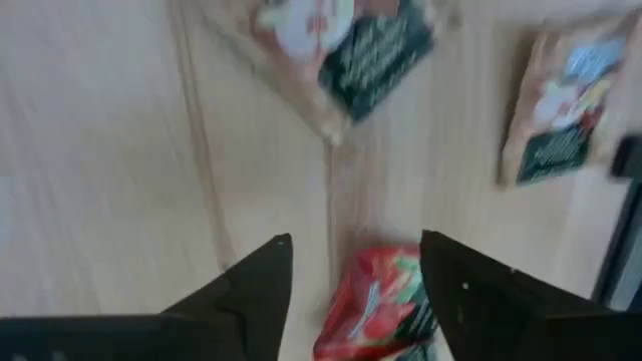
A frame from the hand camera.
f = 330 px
how far is the red sachet seen at (376, 307) in front of gripper along the direction its pointing
(in inches)
Answer: 1.5
The red sachet seen at (376, 307): left or right of the hand?
Answer: right
For alignment with the red sachet seen at (376, 307), how much vertical motion in the tool frame does the gripper need, in inches? Count up as positive.
Answer: -2.4
